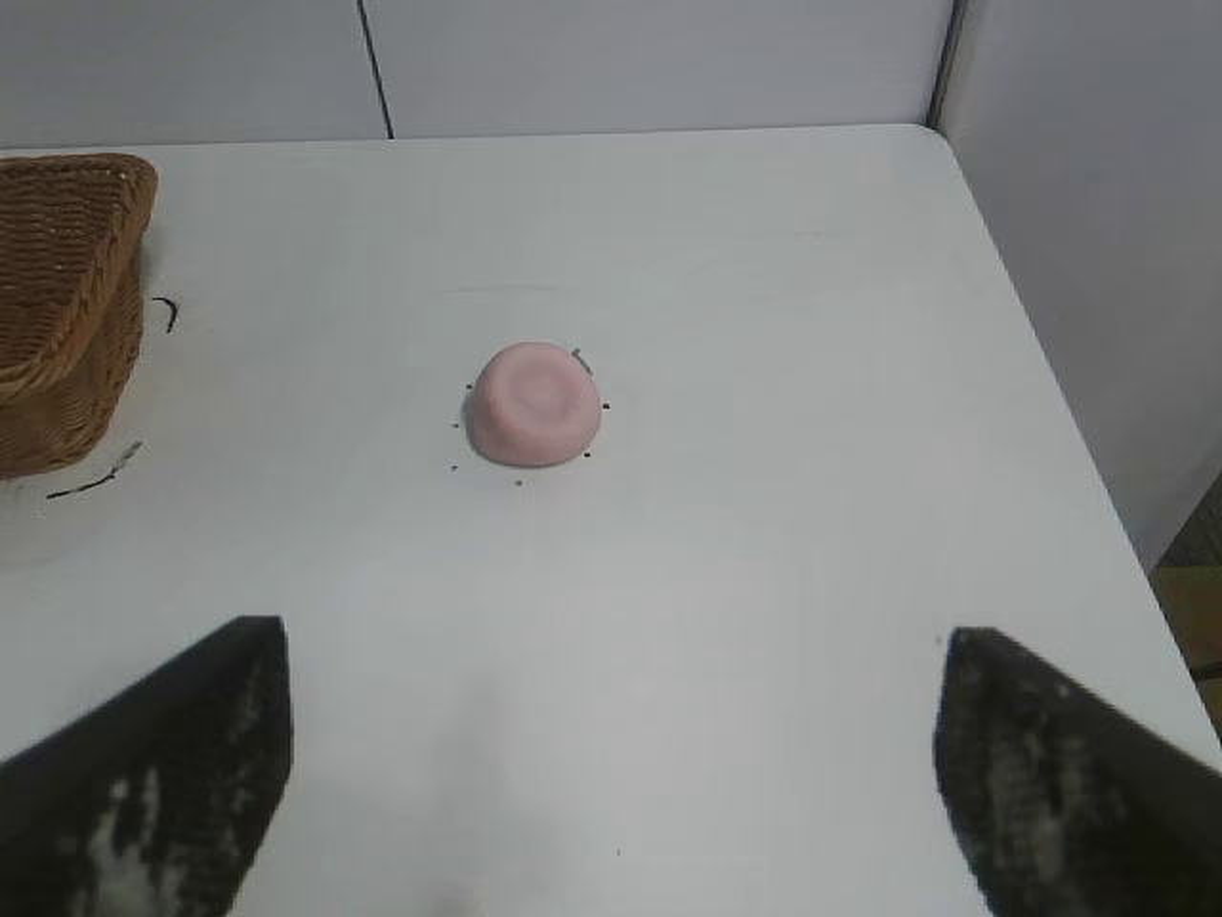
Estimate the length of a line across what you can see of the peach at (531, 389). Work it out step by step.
Physical size ≈ 6.4 cm
Edges: (531, 342), (531, 469)
Size in the image = 469 − 342 = 127 px
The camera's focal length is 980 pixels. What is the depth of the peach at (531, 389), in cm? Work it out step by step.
Depth = focal length × physical size ÷ size in the image = 980 × 6.4 ÷ 127 = 49.4 cm
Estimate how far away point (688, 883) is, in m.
0.338
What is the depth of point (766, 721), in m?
0.383
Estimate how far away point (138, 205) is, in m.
0.531
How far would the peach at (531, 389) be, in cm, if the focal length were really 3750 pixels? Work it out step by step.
Depth = focal length × physical size ÷ size in the image = 3750 × 6.4 ÷ 127 = 189.0 cm
